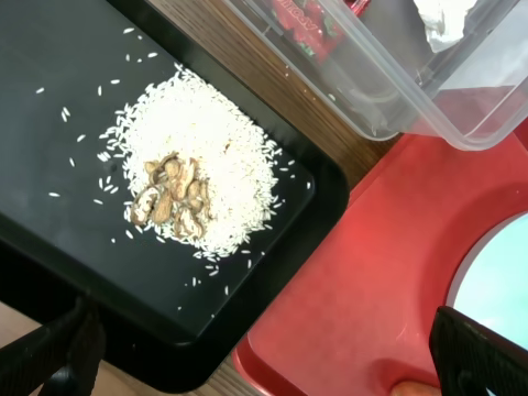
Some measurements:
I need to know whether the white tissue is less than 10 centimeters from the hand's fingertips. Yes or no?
no

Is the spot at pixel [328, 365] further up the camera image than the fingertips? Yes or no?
No.

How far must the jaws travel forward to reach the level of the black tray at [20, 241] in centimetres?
Looking down the gripper's axis, the fingertips are behind the black tray by 12.7 centimeters.

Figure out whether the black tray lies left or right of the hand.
To bring the tool in line with the black tray, nudge it left.

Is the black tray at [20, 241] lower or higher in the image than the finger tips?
In the image, the black tray at [20, 241] appears higher than the finger tips.

